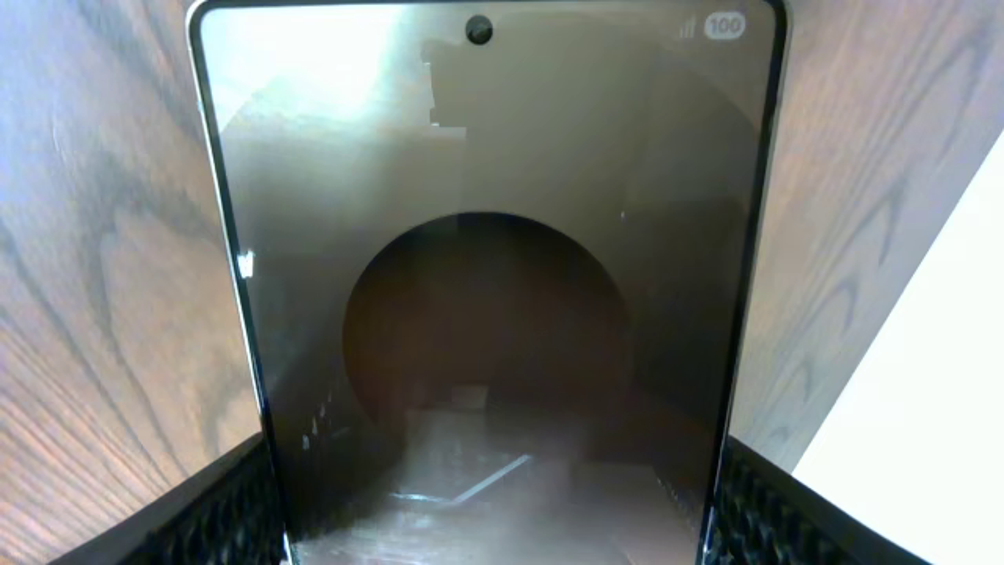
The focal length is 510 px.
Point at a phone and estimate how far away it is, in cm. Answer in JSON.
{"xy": [490, 157], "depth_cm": 7.0}
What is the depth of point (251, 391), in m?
0.268
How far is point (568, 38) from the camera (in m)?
0.065
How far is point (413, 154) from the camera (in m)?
0.070
